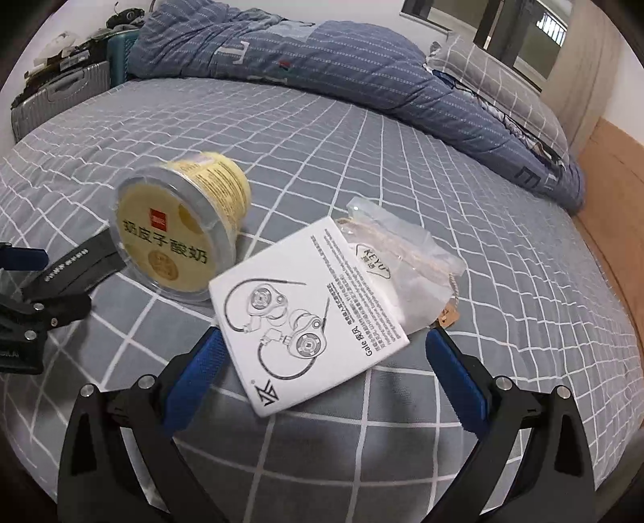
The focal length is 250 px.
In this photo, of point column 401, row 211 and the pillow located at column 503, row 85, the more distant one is the pillow located at column 503, row 85.
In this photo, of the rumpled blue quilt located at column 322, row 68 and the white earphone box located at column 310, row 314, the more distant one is the rumpled blue quilt.
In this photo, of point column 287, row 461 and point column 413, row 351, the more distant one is point column 413, row 351.
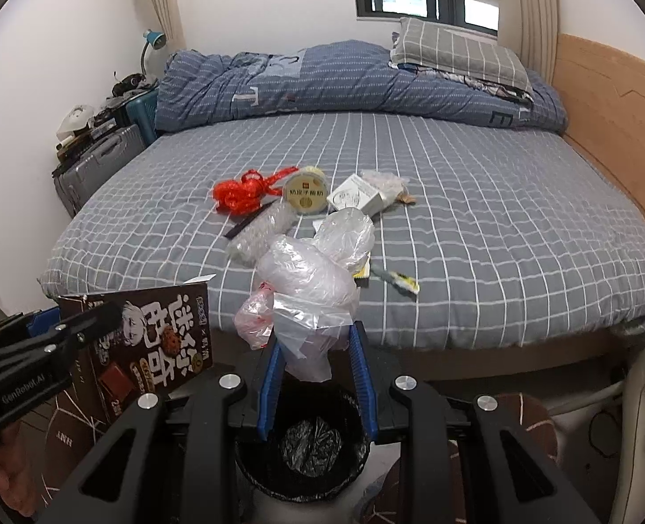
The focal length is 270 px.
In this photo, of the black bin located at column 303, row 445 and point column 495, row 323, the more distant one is the black bin located at column 303, row 445.
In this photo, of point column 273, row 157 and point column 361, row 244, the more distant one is point column 273, row 157.
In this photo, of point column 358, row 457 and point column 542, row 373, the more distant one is point column 542, row 373.
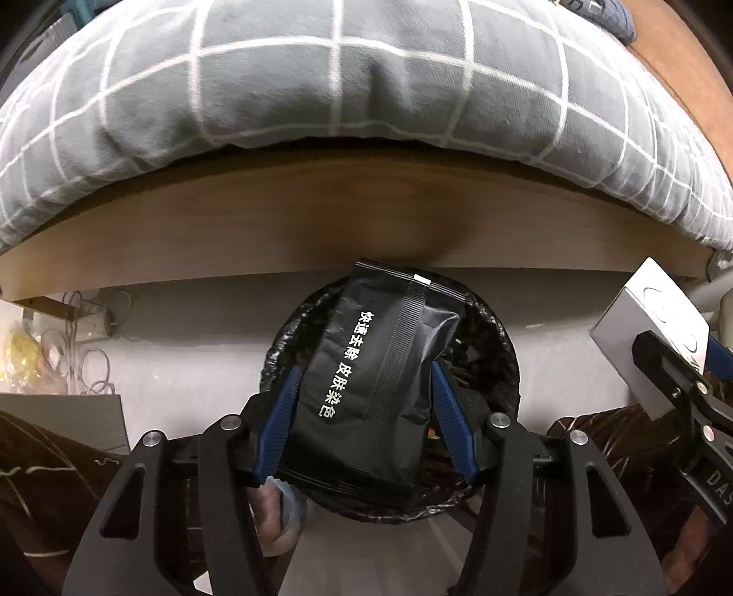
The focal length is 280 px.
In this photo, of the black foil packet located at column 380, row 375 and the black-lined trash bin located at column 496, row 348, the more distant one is the black-lined trash bin.
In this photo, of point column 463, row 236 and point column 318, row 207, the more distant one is point column 463, row 236.
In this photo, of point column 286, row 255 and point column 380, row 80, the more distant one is point column 286, row 255.
